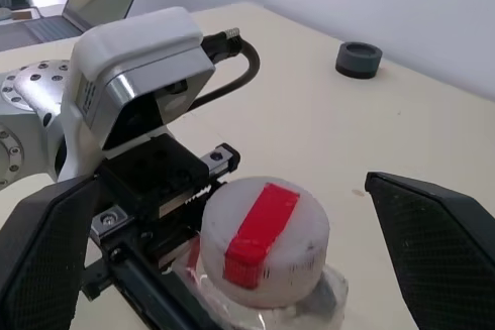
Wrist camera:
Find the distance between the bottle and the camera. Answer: The camera sees the bottle at a depth of 10.9 cm.
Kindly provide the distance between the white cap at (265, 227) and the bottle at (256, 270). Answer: The vector from the white cap at (265, 227) to the bottle at (256, 270) has a length of 1.2 cm.
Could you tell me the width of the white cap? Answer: The width across the white cap works out to 3.6 cm.
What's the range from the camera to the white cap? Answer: The camera sees the white cap at a depth of 11.2 cm.
